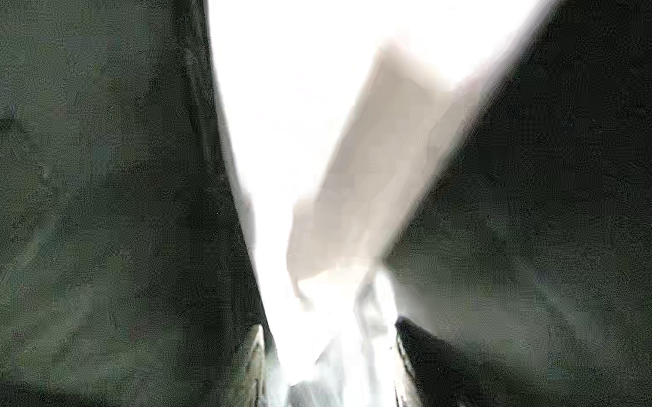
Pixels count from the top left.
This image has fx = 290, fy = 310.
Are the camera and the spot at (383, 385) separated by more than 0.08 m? yes
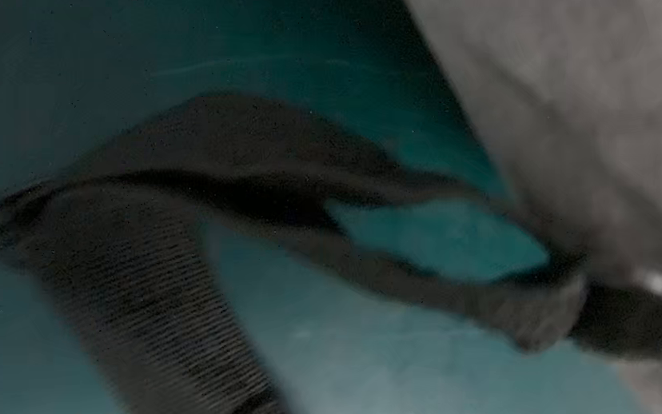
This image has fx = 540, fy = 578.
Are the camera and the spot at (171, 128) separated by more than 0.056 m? yes
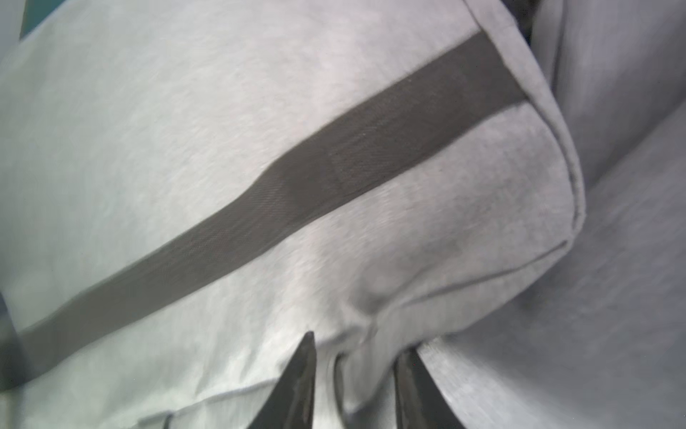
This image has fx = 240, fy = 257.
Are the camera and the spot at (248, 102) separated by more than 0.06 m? yes
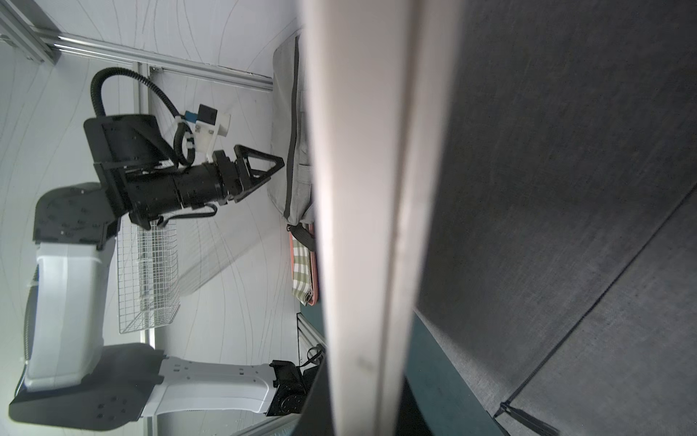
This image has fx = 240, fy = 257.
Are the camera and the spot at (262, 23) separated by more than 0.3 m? yes
